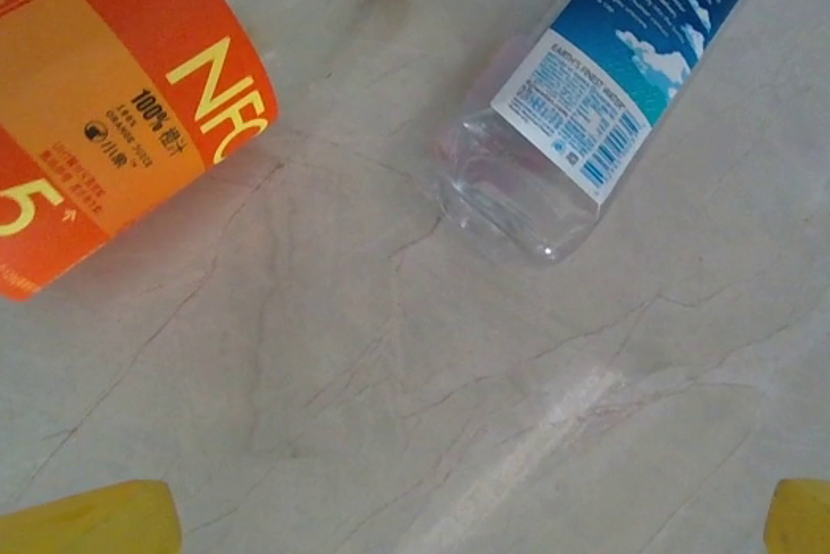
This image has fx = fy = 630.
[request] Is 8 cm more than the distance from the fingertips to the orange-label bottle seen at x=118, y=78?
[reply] no
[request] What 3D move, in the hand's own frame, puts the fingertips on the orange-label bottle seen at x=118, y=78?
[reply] left 7.3 cm, then up 5.3 cm, then forward 6.5 cm
